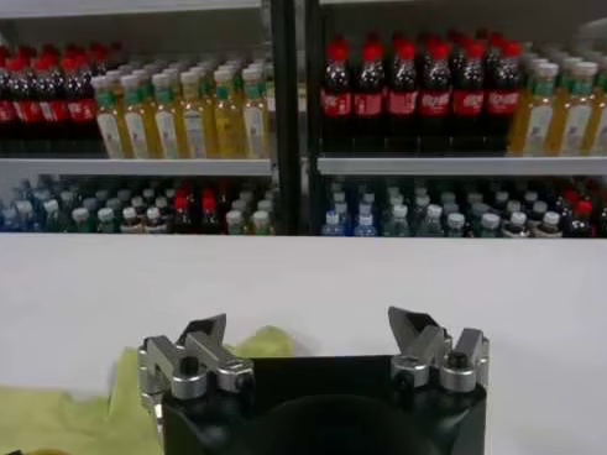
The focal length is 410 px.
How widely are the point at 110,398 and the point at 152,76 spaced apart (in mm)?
897

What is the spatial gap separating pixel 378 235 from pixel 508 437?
791 millimetres

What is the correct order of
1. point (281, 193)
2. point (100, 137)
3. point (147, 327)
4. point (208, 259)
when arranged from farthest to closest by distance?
1. point (100, 137)
2. point (281, 193)
3. point (208, 259)
4. point (147, 327)

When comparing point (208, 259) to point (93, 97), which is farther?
point (93, 97)

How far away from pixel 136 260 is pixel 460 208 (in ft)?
2.784

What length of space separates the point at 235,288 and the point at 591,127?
866 millimetres

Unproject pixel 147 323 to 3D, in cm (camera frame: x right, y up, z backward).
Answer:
(-13.9, -8.5, -36.3)

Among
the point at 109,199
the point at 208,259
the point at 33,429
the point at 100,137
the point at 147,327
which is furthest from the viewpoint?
the point at 109,199

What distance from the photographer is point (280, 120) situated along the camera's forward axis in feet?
2.745

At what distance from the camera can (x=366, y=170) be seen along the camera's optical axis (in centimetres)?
92.8

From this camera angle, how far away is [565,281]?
39.8 cm

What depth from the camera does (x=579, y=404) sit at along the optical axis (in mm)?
277

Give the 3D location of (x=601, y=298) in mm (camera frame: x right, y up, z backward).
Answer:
(273, -65, -375)

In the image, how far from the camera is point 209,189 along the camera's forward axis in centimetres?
110.5

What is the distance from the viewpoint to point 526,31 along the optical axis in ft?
3.537

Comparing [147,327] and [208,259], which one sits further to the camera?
[208,259]

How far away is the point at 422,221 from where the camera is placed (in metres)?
0.998

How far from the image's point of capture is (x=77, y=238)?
1.645 ft

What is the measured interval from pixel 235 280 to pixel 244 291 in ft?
0.073

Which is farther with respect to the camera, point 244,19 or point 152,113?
point 244,19

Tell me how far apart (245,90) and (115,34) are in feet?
1.751

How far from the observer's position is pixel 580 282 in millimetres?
396

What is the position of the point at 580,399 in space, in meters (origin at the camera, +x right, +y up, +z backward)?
(0.191, -0.119, -0.281)
